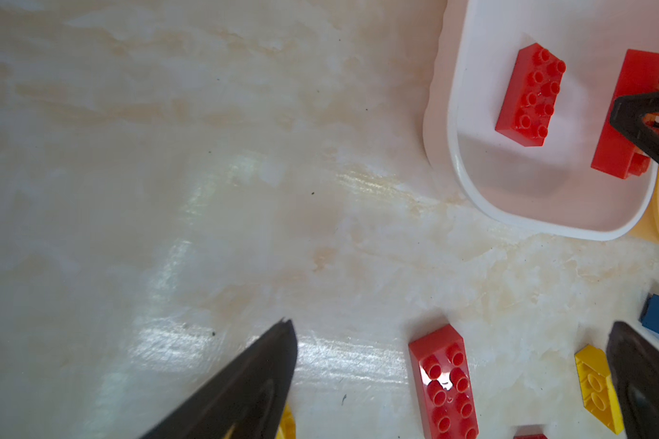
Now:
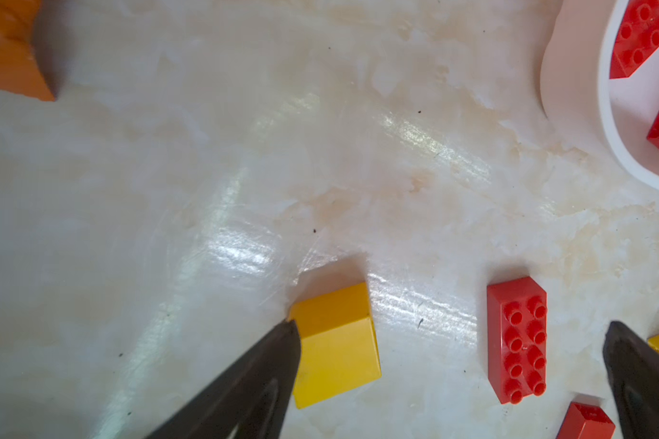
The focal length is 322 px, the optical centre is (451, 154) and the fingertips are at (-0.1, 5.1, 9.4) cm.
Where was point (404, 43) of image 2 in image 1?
[287, 134]
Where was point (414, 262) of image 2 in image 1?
[328, 341]
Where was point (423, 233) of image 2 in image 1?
[333, 308]
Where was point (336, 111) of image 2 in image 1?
[224, 210]
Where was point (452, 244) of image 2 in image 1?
[366, 311]
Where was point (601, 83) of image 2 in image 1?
[454, 153]
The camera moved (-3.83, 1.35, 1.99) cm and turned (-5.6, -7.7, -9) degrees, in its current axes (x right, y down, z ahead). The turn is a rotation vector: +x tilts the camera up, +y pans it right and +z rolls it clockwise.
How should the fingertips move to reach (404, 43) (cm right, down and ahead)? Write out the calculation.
In image 1: (287, 134)
Lens distortion: small
Corrected for the turn = (287, 134) rotated by (5.6, 7.7, 9) degrees = (344, 83)
Parallax in x = 344 - 404 = -60 px
Pixels from centre = 344 - 451 = -107 px
Depth = (focal length * move right - pixels from centre * move ahead) / parallax = (322 * (-3.83) - (-107) * 1.99) / (-60) = (-1233.26 - (-212.93)) / (-60) = -1020.33 / (-60) = 17.0 cm
Right of the camera ≈ -2.5 cm
Down from the camera ≈ -5.5 cm
Offset = (right, down, depth) - fingertips = (-2.5, -5.5, 17.0) - (-0.1, 5.1, 9.4) = (-2.4, -10.6, 7.6) cm
Between the fingers? no
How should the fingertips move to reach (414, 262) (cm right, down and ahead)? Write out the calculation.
In image 1: (328, 341)
Lens distortion: small
Corrected for the turn = (328, 341) rotated by (5.6, 7.7, 9) degrees = (357, 278)
Parallax in x = 357 - 414 = -57 px
Pixels from centre = 357 - 451 = -94 px
Depth = (focal length * move right - pixels from centre * move ahead) / parallax = (322 * (-3.83) - (-94) * 1.99) / (-57) = (-1233.26 - (-187.06)) / (-57) = -1046.2 / (-57) = 18.4 cm
Right of the camera ≈ -2.1 cm
Down from the camera ≈ 5.9 cm
Offset = (right, down, depth) - fingertips = (-2.1, 5.9, 18.4) - (-0.1, 5.1, 9.4) = (-2.0, 0.8, 9.0) cm
Between the fingers? no
